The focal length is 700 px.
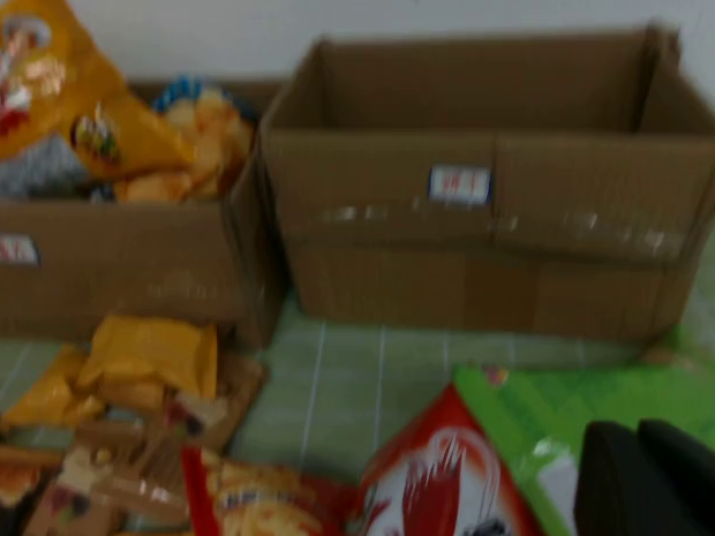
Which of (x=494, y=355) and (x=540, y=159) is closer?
(x=540, y=159)

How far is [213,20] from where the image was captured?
61.9cm

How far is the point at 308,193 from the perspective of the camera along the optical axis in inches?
18.29

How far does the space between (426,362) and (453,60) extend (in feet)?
0.80

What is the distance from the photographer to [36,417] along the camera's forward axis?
1.594 feet

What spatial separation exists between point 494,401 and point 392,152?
16.1cm

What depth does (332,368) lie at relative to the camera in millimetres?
529

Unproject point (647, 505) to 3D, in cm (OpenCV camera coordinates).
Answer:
(3.6, 3.0, 8.8)

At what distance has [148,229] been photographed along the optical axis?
1.510 feet

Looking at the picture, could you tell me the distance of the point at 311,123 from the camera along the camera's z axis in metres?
0.55

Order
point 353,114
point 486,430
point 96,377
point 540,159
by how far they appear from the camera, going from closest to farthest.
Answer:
point 486,430
point 540,159
point 96,377
point 353,114

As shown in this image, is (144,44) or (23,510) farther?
(144,44)

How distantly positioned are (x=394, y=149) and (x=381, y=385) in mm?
179

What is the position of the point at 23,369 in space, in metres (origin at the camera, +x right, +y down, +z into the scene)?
(-0.263, 0.080, 0.552)

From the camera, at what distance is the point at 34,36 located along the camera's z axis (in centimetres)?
47.4

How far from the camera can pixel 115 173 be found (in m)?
0.52

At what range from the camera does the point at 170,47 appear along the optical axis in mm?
642

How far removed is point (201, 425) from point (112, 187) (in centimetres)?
19.5

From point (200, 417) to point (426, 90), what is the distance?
32.1 centimetres

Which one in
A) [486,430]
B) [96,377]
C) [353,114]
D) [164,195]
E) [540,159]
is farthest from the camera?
[353,114]

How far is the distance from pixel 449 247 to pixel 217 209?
0.520ft

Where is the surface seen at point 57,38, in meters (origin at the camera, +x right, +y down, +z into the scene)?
(-0.201, -0.154, 0.476)

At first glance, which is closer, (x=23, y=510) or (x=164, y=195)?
(x=23, y=510)
